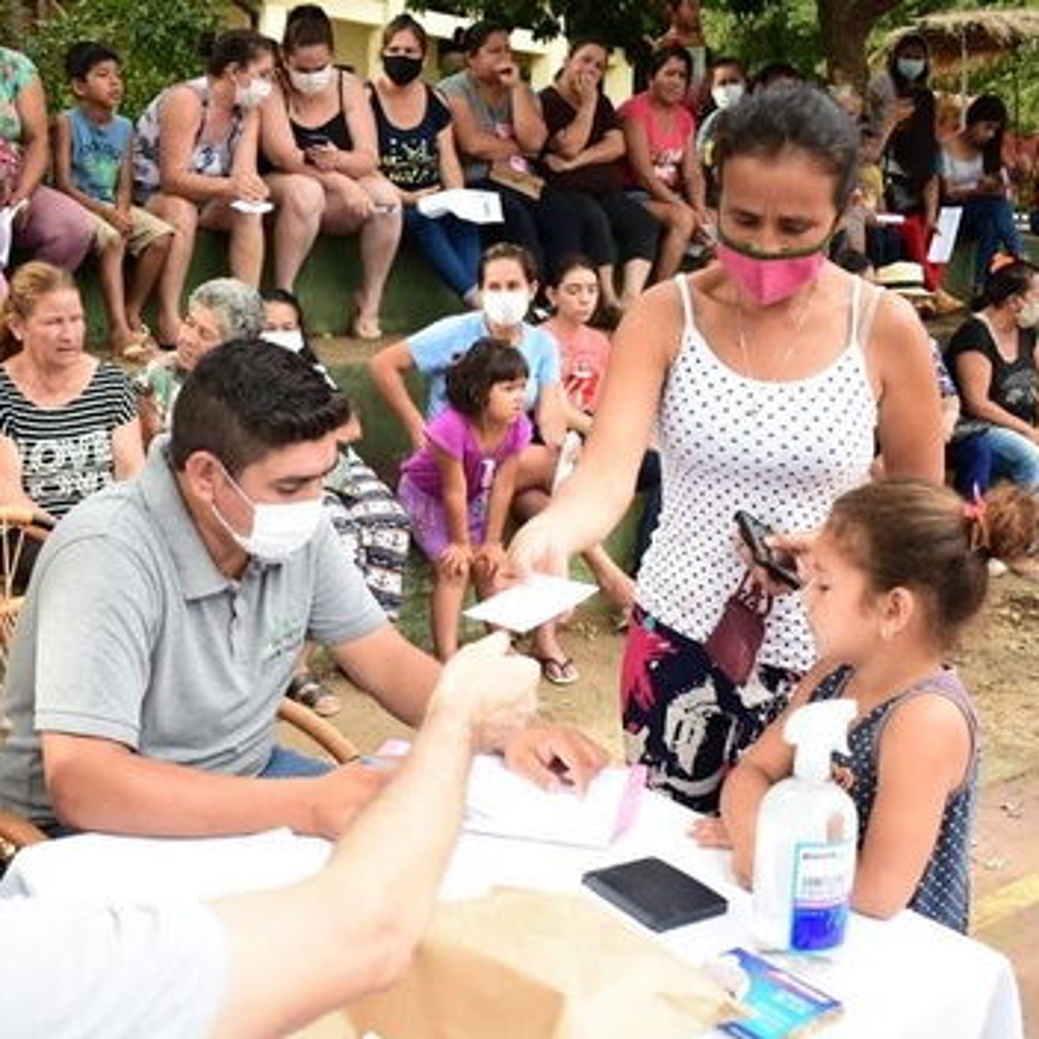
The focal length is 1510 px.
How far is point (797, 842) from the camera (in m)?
1.75
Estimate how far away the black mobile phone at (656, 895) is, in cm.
190.2
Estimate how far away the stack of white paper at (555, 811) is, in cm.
212.1
